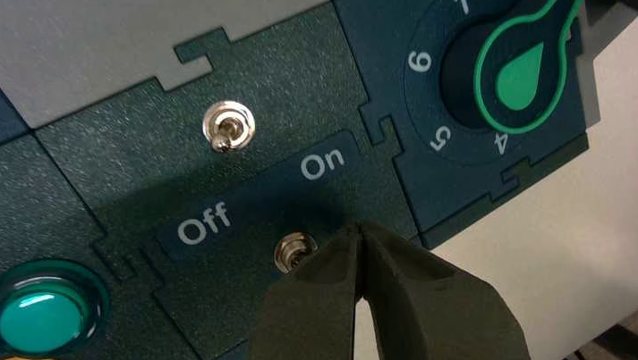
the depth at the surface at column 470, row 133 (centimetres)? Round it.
16
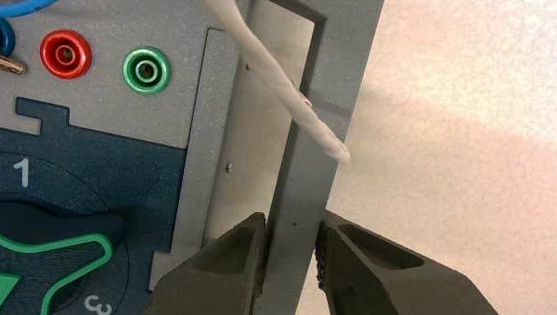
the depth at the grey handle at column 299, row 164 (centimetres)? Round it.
12
